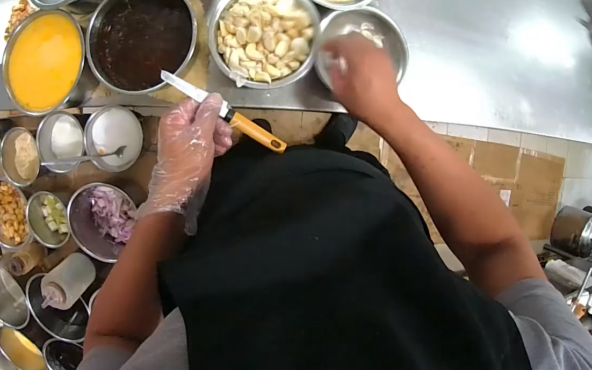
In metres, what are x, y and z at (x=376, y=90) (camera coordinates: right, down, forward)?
(0.106, -0.123, 0.414)

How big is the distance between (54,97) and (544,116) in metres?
1.10

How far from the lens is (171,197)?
369 mm

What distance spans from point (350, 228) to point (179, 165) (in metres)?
0.21

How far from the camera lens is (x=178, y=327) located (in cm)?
22.6

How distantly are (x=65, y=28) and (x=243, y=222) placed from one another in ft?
1.48

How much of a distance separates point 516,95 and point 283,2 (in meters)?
0.61

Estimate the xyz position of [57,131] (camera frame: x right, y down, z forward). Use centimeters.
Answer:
(-48.5, -10.2, 54.0)

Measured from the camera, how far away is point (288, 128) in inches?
57.08

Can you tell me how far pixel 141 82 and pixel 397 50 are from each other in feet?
1.49

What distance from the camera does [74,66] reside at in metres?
0.40

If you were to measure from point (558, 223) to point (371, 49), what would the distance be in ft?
8.19

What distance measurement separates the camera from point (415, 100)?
62.5 cm

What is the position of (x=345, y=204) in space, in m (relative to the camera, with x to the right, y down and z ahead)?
(0.048, 0.019, 0.319)

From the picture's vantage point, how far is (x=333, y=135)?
1437mm

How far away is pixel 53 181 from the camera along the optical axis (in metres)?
0.59

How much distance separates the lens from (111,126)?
54.7 cm

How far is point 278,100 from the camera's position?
0.57 metres
